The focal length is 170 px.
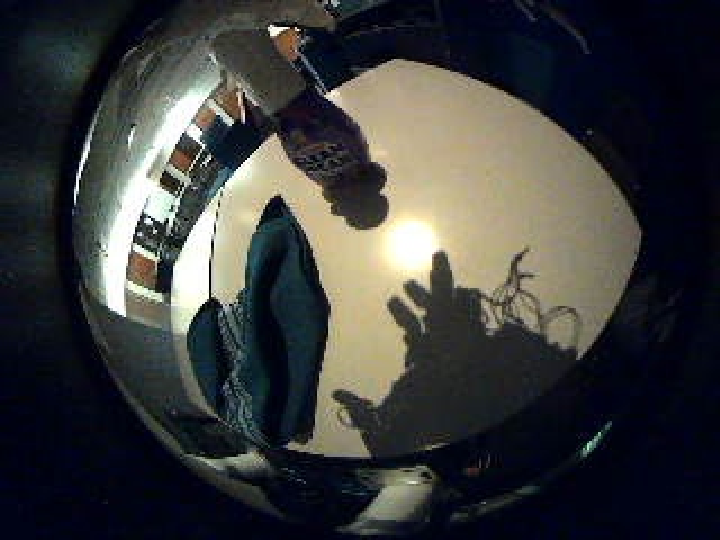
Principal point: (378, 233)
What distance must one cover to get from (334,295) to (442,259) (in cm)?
13.2

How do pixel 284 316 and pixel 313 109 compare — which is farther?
pixel 284 316

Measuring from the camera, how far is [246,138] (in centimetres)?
122.9

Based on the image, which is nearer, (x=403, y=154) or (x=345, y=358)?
(x=345, y=358)

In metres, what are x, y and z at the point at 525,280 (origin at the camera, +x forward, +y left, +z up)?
(0.130, -0.141, -0.052)

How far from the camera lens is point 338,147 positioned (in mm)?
179

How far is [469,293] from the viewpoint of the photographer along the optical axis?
0.481 feet

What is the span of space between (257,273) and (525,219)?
1.052 feet

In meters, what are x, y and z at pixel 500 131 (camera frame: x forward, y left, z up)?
(0.201, -0.181, 0.146)

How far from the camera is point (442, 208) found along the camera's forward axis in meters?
0.190

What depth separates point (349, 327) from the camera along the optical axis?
0.171m

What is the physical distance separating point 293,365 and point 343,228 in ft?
0.628

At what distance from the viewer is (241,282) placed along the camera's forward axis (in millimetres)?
261

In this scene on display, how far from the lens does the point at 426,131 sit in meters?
0.246

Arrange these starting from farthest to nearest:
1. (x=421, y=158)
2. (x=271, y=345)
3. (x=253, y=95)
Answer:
(x=421, y=158) > (x=271, y=345) > (x=253, y=95)

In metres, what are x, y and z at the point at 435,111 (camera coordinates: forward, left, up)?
(0.261, -0.097, 0.210)

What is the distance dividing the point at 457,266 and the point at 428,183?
10.9 centimetres

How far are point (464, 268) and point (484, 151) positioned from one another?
0.162m

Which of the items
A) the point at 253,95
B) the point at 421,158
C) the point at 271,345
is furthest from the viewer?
the point at 421,158

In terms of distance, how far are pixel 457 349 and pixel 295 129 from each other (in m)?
0.271

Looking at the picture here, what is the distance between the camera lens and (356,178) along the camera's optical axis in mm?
232

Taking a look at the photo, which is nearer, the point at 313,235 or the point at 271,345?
the point at 271,345

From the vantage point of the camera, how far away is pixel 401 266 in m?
0.180
